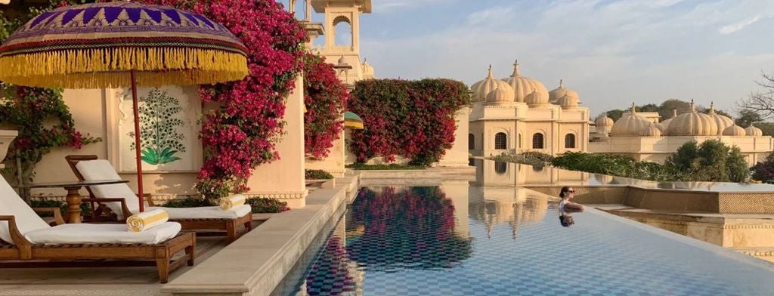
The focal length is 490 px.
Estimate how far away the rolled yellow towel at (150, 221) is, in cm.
354.7
